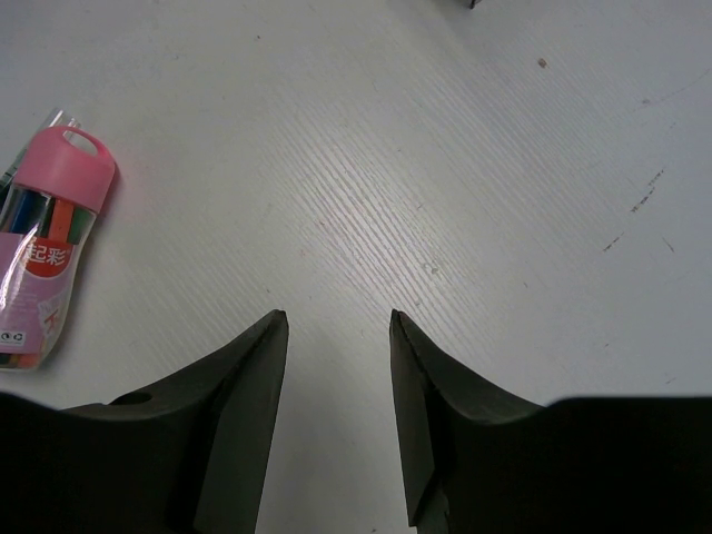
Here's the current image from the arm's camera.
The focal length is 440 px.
> Forward distance along the approach axis, fingertips to the pink cap at (x=58, y=169)?
A. 5.9 cm B. 34.6 cm C. 19.2 cm D. 10.7 cm
D
> If I wanted my jaws lined up with the pink cap at (x=58, y=169), how far would I slide sideways?
A. 15.4 cm to the left B. 15.4 cm to the right
A
